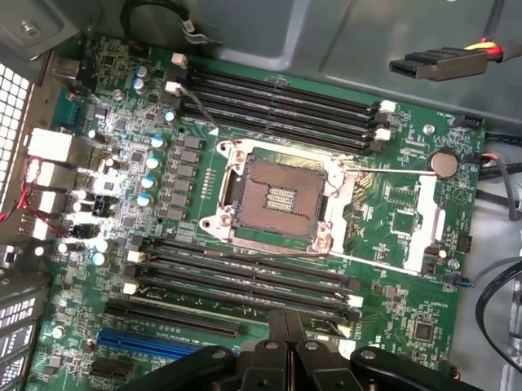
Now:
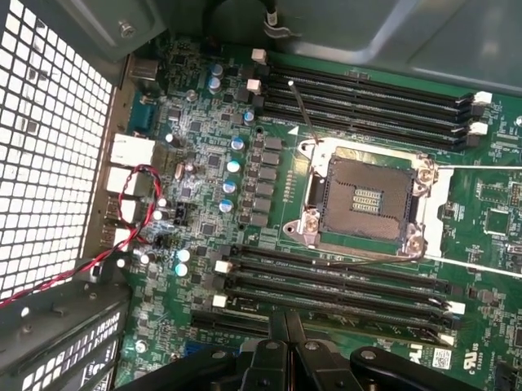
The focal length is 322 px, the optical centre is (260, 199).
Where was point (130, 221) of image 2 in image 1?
[48, 211]
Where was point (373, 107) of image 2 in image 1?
[291, 112]
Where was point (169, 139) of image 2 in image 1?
[91, 135]
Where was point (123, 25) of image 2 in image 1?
[26, 26]
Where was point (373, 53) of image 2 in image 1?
[288, 61]
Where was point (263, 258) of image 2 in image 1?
[179, 251]
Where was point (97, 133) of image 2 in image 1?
[10, 126]
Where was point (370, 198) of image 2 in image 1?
[284, 197]
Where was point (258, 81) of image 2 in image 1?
[176, 84]
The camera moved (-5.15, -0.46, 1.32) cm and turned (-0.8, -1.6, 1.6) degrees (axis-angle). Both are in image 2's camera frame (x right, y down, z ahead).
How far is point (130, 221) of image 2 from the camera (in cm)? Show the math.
Match in image 1: (48, 211)
Lens distortion: small
Corrected for the turn = (48, 211) rotated by (0.8, 1.6, -1.6) degrees = (61, 212)
Shift in x = 61 - 130 = -69 px
Pixels from centre = 61 - 260 = -199 px
Depth = (focal length * move right - pixels from centre * move ahead) / shift = (322 * (-5.15) - (-199) * 1.32) / (-69) = (-1658.3 - (-262.68)) / (-69) = -1395.62 / (-69) = 20.2 cm
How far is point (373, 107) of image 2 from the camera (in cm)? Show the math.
Match in image 1: (291, 112)
Lens distortion: small
Corrected for the turn = (291, 112) rotated by (0.8, 1.6, -1.6) degrees = (298, 106)
Shift in x = 298 - 373 = -75 px
Pixels from centre = 298 - 260 = 38 px
Depth = (focal length * move right - pixels from centre * move ahead) / shift = (322 * (-5.15) - 38 * 1.32) / (-75) = (-1658.3 - 50.16) / (-75) = -1708.46 / (-75) = 22.8 cm
